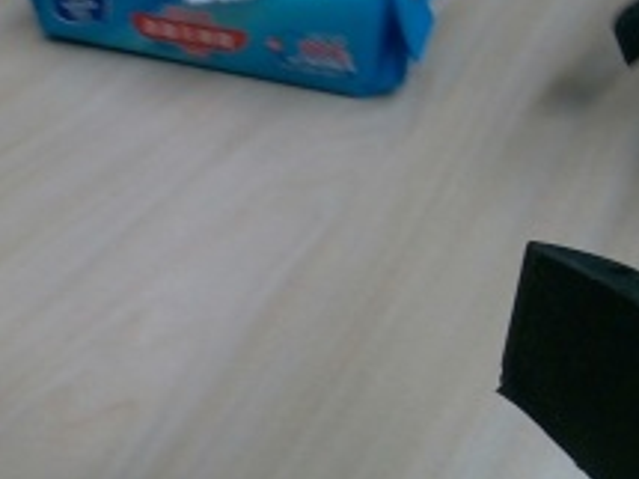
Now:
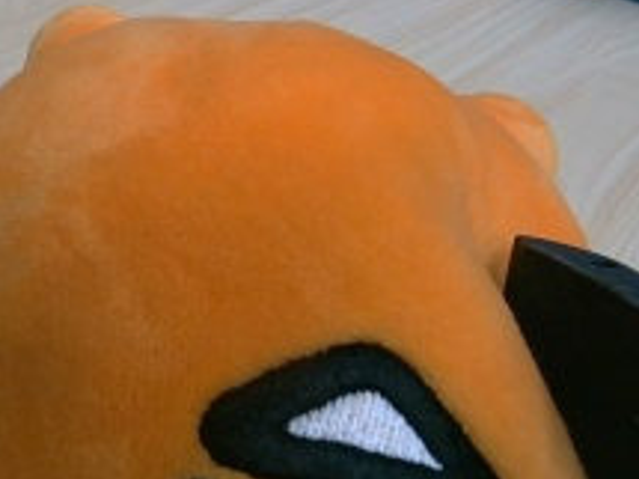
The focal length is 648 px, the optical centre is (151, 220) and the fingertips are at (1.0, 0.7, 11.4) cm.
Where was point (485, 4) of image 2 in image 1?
[190, 121]
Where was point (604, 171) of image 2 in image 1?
[261, 289]
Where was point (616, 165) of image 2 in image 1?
[272, 283]
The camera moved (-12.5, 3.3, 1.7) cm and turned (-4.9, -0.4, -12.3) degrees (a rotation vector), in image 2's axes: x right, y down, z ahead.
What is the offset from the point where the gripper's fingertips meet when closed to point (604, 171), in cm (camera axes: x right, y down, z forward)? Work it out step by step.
In image 1: (261, 289)
Lens distortion: small
Corrected for the turn = (261, 289) rotated by (4.9, 0.4, 12.3) degrees = (254, 256)
Parallax in x = 254 − 604 = -350 px
Pixels from centre = 254 − 151 = 103 px
Depth = (focal length × move right − pixels from centre × move ahead) / parallax = (648 × (-12.5) − 103 × 1.7) / (-350) = (-8100 − 175.1) / (-350) = -8275.1 / (-350) = 23.6 cm
Right of the camera ≈ 16.7 cm
Down from the camera ≈ -1.8 cm
Offset = (right, down, depth) − fingertips = (16.7, -1.8, 23.6) − (1.0, 0.7, 11.4) = (15.7, -2.5, 12.2) cm
Between the fingers? no
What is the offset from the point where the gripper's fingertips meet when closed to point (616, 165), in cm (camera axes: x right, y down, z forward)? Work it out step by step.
In image 1: (272, 283)
Lens distortion: small
Corrected for the turn = (272, 283) rotated by (4.9, 0.4, 12.3) degrees = (266, 252)
Parallax in x = 266 − 616 = -350 px
Pixels from centre = 266 − 151 = 115 px
Depth = (focal length × move right − pixels from centre × move ahead) / parallax = (648 × (-12.5) − 115 × 1.7) / (-350) = (-8100 − 195.5) / (-350) = -8295.5 / (-350) = 23.7 cm
Right of the camera ≈ 17.2 cm
Down from the camera ≈ -2.1 cm
Offset = (right, down, depth) − fingertips = (17.2, -2.1, 23.7) − (1.0, 0.7, 11.4) = (16.2, -2.8, 12.3) cm
Between the fingers? no
